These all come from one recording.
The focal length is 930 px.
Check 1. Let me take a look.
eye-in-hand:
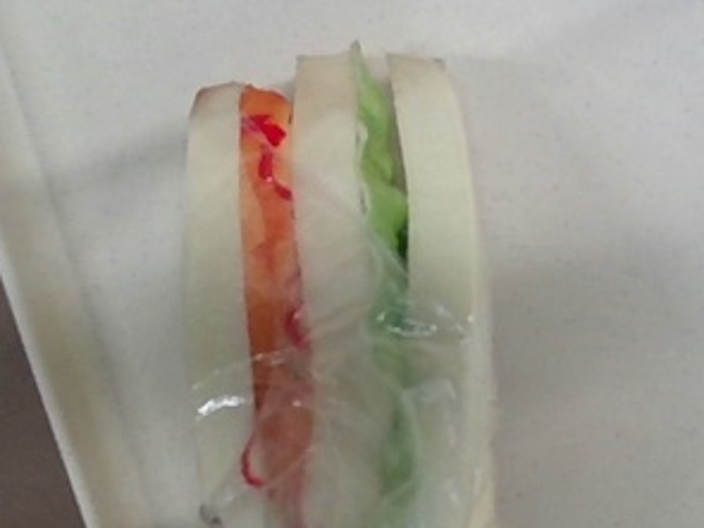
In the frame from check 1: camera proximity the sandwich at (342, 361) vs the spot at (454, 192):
The sandwich at (342, 361).
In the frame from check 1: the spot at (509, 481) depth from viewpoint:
20.3 centimeters.
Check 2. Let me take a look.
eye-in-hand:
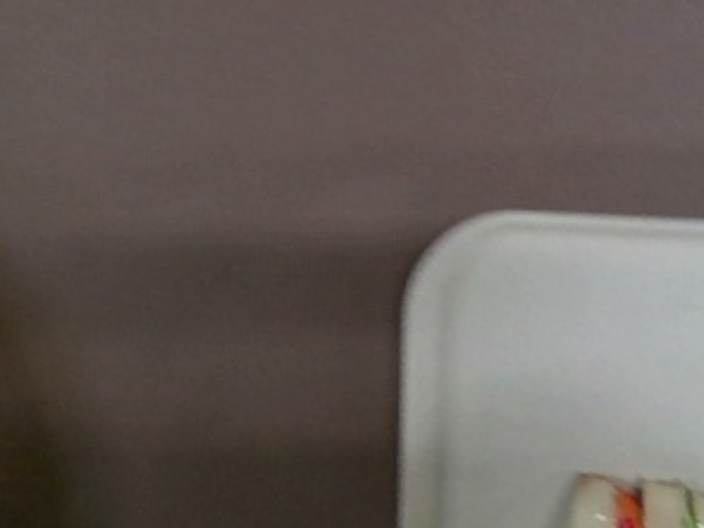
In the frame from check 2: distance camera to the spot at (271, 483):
31.8 centimeters.
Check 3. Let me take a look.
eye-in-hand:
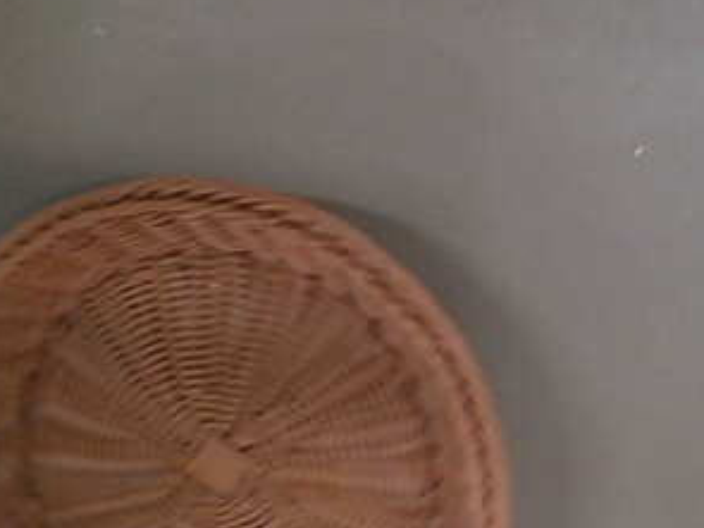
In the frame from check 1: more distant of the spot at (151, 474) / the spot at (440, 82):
The spot at (151, 474).
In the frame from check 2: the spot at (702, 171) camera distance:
26.6 centimeters.
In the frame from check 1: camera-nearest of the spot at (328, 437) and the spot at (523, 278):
The spot at (328, 437).
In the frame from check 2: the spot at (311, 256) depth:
30.2 centimeters.
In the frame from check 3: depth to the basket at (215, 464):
47.1 centimeters.
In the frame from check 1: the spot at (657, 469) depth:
19.7 centimeters.
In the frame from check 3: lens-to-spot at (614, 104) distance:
42.1 centimeters.
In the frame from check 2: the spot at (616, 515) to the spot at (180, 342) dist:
15.4 centimeters.
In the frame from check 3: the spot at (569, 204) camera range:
43.2 centimeters.
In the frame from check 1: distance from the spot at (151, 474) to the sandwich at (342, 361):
10.0 centimeters.
